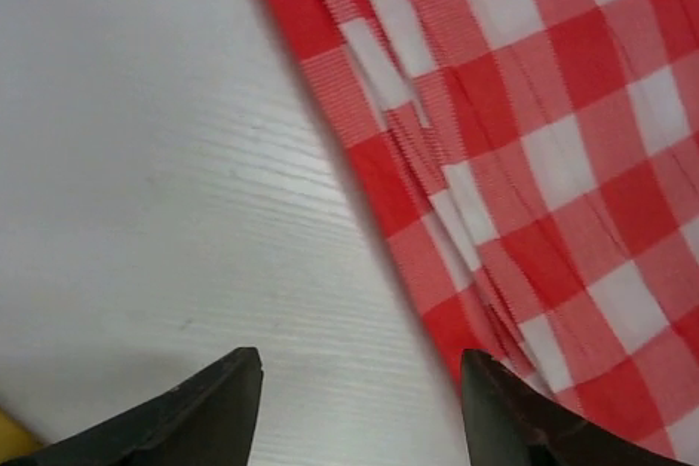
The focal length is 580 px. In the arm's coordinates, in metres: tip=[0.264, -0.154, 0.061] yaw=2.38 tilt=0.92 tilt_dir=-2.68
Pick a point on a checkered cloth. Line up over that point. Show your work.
Checkered cloth: pixel (600, 132)
Going straight down, the gripper lands at: (309, 338)
Gap right in the picture ≈ 0.117 m
Gap up in the picture ≈ 0.077 m
Picture right, in the arm's axes = (cos(yaw), sin(yaw)) = (cos(2.38), sin(2.38)) = (-0.724, 0.690)
Picture up, in the arm's axes = (-sin(yaw), cos(yaw)) = (-0.690, -0.724)
Move = gap right × picture right + gap up × picture up = 0.117 × (-0.724, 0.690) + 0.077 × (-0.690, -0.724) = (-0.138, 0.025) m
New position = tip + move = (0.264, -0.154) + (-0.138, 0.025) = (0.126, -0.129) m
Distance to move = √((-0.138)² + 0.025²) = 0.140 m
Lined up before the move (within 0.02 m)? 0.140 ≥ 0.02, so no
